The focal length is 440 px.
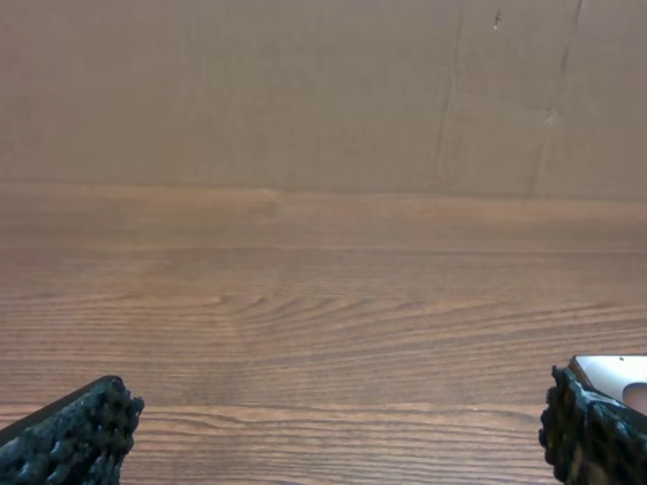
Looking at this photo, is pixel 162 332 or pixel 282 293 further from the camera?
pixel 282 293

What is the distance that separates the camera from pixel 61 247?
1.548 ft

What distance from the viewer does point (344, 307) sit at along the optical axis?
0.392m

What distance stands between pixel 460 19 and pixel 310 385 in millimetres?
462

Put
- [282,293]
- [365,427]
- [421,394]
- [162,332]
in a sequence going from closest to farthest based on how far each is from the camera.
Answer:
[365,427], [421,394], [162,332], [282,293]

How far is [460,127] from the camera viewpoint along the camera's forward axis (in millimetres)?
583

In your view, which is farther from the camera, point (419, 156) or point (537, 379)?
point (419, 156)

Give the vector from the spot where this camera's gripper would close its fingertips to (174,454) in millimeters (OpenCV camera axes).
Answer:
(-93, 94, 170)

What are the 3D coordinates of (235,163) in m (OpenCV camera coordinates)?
(-0.121, -0.108, 0.609)

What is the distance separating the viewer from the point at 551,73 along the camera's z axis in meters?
0.549

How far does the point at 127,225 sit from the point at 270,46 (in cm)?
27.5

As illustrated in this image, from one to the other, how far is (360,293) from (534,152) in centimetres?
36.3

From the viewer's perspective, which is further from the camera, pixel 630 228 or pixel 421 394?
pixel 630 228

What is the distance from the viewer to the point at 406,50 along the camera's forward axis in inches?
21.22

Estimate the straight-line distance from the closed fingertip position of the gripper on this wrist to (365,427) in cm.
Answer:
20.8

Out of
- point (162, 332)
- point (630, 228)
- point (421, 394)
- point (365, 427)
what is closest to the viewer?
point (365, 427)

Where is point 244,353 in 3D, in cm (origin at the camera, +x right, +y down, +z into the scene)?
(-6.0, 8.6, 34.0)

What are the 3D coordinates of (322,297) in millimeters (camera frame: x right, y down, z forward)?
(0, 50, 405)

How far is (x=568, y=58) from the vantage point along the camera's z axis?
540mm

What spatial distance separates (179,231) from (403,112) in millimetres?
320

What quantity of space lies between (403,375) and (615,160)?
50.1 cm

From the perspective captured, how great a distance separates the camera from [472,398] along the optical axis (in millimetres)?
305

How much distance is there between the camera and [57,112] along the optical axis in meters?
0.579

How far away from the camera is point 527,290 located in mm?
421

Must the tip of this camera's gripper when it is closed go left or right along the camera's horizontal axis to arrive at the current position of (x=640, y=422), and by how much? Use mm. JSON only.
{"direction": "right", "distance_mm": 49}

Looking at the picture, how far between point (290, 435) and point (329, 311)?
129 mm

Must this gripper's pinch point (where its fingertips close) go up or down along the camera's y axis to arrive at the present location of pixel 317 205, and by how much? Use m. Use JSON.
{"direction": "up", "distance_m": 0.083}
